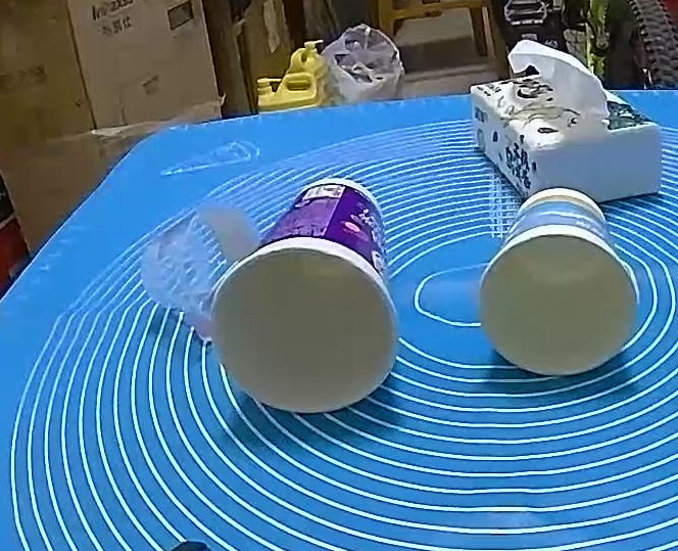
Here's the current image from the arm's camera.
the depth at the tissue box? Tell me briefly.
It's about 442 mm away.
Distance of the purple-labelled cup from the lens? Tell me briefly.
About 315 mm.
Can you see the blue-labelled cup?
yes
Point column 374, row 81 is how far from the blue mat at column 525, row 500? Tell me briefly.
Roughly 1727 mm.
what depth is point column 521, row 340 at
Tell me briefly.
The camera is 325 mm from point column 521, row 340.
